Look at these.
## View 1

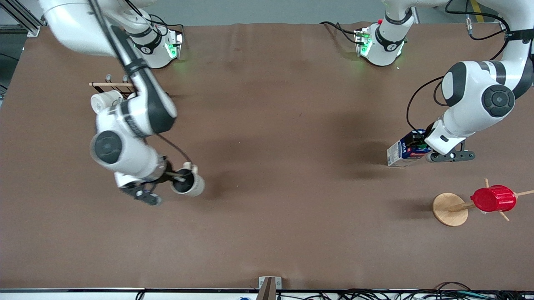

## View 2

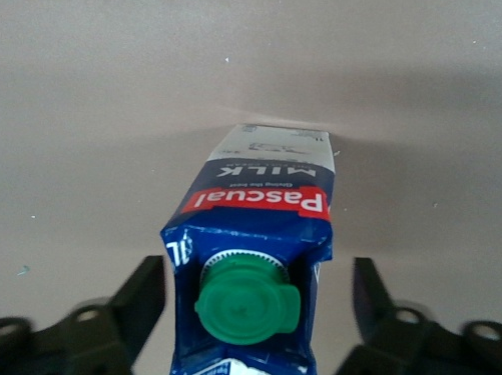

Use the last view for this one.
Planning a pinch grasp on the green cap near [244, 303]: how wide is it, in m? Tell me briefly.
roughly 0.035 m
